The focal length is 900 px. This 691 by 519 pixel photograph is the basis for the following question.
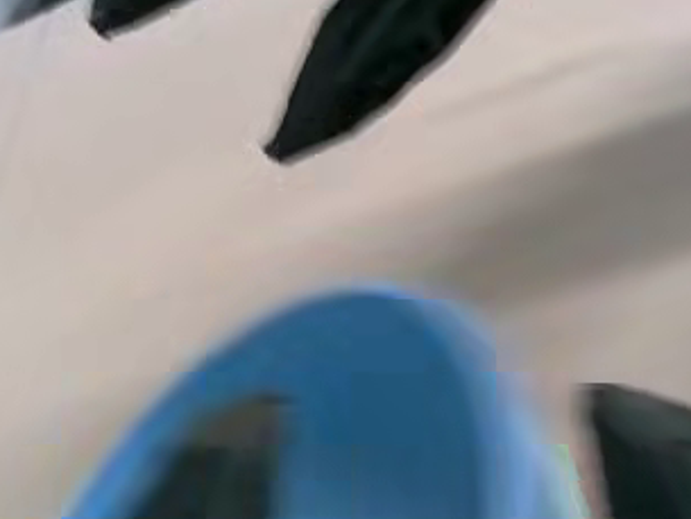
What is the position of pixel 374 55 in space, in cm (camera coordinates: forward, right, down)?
(20.8, 0.7, -4.6)

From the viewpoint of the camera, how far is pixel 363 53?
20.7 centimetres

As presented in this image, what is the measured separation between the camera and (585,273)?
310mm

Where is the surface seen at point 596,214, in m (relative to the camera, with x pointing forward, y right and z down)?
(0.328, 0.092, -0.016)

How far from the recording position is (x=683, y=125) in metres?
0.34

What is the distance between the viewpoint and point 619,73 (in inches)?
14.87

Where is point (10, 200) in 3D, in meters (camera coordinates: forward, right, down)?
(0.537, -0.199, -0.035)

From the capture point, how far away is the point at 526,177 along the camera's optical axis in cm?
35.5

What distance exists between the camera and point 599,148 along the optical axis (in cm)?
35.2

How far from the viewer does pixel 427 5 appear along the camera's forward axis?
0.683 feet

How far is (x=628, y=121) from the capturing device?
14.01 inches

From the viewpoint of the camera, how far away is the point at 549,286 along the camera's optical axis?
1.023 ft
